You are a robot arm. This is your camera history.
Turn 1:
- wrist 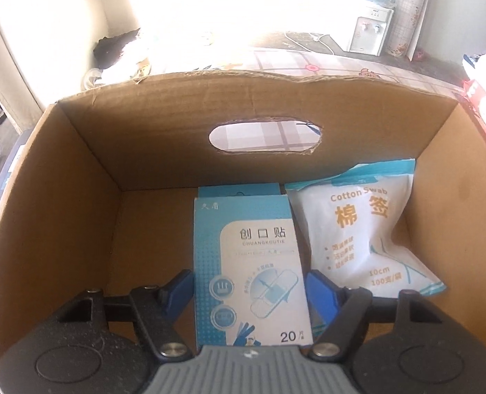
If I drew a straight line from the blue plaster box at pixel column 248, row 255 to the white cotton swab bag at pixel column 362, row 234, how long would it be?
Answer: 8.0 cm.
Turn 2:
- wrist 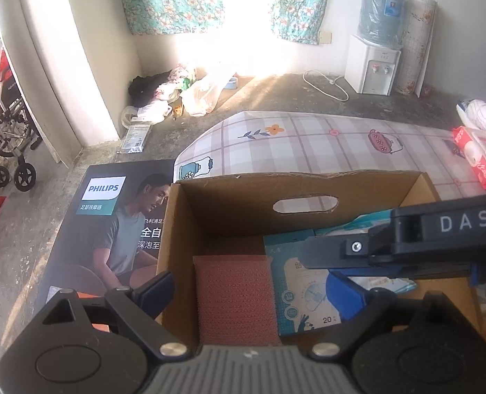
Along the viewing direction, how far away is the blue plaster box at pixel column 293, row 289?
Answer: 27.3 cm.
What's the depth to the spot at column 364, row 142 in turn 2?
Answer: 46.2 cm.
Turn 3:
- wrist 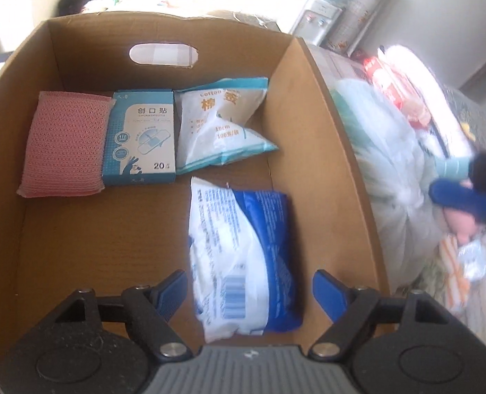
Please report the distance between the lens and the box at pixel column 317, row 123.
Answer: 20.1 cm.
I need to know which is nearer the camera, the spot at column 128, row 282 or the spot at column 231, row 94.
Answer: The spot at column 128, row 282.
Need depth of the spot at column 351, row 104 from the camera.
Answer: 23.6 cm.
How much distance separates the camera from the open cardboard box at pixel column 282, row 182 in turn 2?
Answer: 27.2 cm.
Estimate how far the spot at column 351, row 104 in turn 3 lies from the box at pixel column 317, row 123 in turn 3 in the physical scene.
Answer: 6.9 cm.
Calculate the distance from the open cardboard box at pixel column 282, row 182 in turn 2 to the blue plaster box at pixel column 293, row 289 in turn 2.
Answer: 12.0 cm.
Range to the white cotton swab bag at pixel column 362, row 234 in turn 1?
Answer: 15.8 cm.
